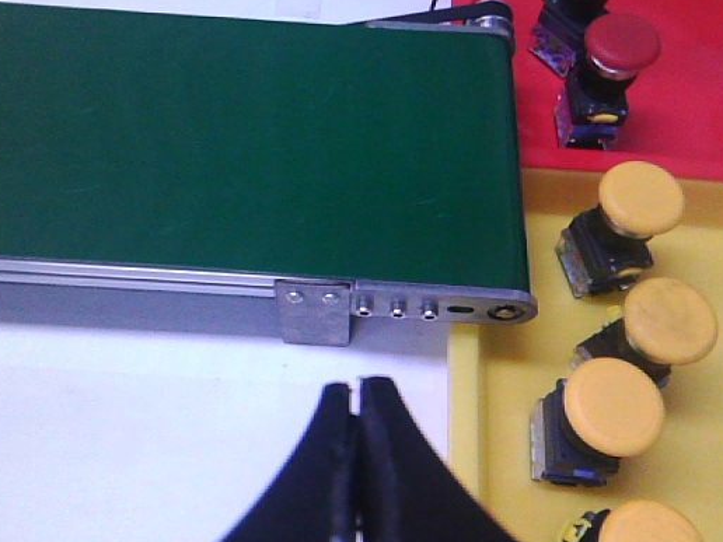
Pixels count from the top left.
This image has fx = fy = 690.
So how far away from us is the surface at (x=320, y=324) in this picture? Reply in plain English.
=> The z-distance from the camera to the surface at (x=320, y=324) is 331 mm.
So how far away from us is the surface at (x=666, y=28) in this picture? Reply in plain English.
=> The z-distance from the camera to the surface at (x=666, y=28) is 469 mm.
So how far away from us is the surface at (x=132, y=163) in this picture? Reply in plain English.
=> The z-distance from the camera to the surface at (x=132, y=163) is 314 mm.
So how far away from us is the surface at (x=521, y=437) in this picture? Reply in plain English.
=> The z-distance from the camera to the surface at (x=521, y=437) is 337 mm.
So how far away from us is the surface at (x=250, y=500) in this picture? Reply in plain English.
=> The z-distance from the camera to the surface at (x=250, y=500) is 320 mm.
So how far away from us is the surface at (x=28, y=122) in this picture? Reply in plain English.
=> The z-distance from the camera to the surface at (x=28, y=122) is 320 mm.
